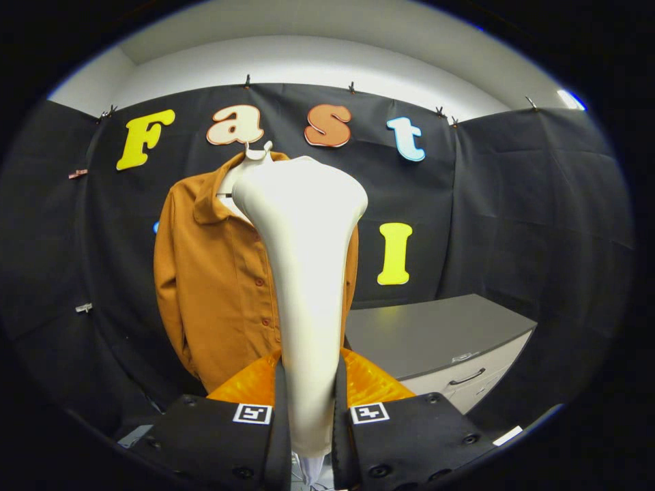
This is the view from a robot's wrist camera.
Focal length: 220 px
depth from camera for the grey-topped cabinet @ (438, 331)
A. 0.120 m
B. 0.446 m
C. 0.231 m
B
If I'm looking through this camera, how far away is the drawer handle @ (467, 377)?
A. 0.731 m
B. 0.339 m
B
Of the white garment steamer @ (307, 273) and the brown button-up jacket @ (213, 273), which is a longer way from the camera?
A. the brown button-up jacket
B. the white garment steamer
A
Is the point at (226, 362) nearer to the point the photo was taken from than the point at (414, 307)?
A. No
B. Yes
B
